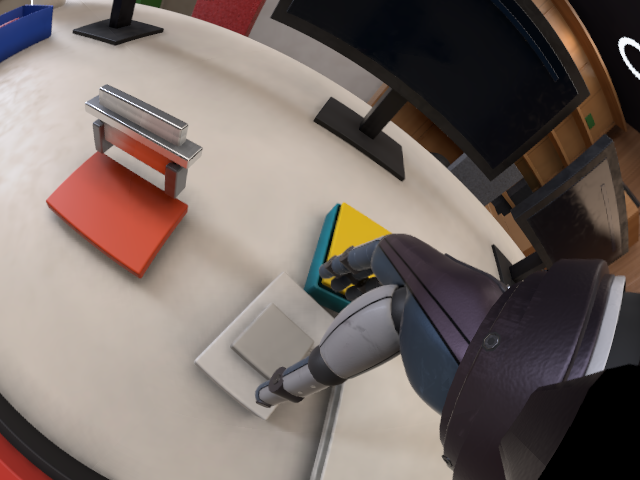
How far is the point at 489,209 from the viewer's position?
2069 mm

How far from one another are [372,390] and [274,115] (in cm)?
41.4

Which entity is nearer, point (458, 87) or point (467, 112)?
point (458, 87)

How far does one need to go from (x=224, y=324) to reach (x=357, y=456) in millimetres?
160

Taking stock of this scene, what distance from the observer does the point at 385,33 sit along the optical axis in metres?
0.32

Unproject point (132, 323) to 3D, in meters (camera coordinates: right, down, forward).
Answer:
(-0.145, 0.065, 0.143)

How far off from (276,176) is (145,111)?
189mm

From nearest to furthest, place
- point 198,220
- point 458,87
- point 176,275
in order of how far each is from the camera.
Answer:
point 176,275, point 198,220, point 458,87

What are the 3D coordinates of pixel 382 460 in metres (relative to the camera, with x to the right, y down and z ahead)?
(0.055, 0.195, 0.150)

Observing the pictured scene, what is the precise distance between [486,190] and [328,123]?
61.57 inches

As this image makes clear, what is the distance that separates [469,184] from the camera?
1.47m

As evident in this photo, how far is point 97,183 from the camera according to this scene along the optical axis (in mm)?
156

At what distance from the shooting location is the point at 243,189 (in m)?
0.27

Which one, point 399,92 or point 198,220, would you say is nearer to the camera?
point 198,220

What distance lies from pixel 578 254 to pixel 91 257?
1005 millimetres

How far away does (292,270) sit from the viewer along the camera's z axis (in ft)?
0.81

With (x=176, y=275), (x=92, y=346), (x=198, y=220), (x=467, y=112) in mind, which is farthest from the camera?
(x=467, y=112)

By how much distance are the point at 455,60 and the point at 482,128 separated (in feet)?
0.51

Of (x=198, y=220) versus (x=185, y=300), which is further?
(x=198, y=220)

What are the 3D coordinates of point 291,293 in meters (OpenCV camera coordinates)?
(-0.024, 0.044, 0.198)

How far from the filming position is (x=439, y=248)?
43.1 cm

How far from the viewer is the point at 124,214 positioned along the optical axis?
16.2 cm

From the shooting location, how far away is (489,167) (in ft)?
1.49
